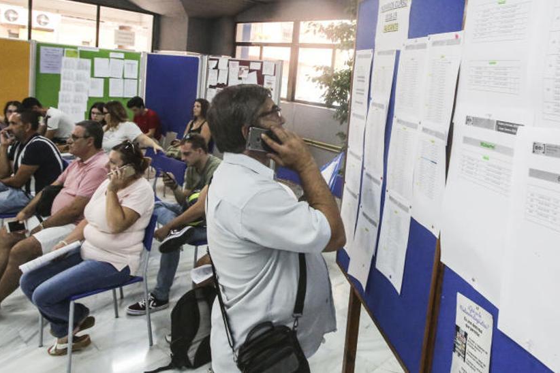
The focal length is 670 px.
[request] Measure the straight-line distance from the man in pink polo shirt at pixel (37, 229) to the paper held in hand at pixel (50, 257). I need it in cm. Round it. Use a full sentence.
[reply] Measured point to point, the man in pink polo shirt at pixel (37, 229) and the paper held in hand at pixel (50, 257) are 61cm apart.
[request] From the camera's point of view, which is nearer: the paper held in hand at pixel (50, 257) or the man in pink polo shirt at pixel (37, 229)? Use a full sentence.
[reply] Of the two, the paper held in hand at pixel (50, 257) and the man in pink polo shirt at pixel (37, 229), the one nearest the camera is the paper held in hand.
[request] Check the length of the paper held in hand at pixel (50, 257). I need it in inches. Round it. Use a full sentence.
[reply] The true length of the paper held in hand at pixel (50, 257), not its pixel size, is 11in.
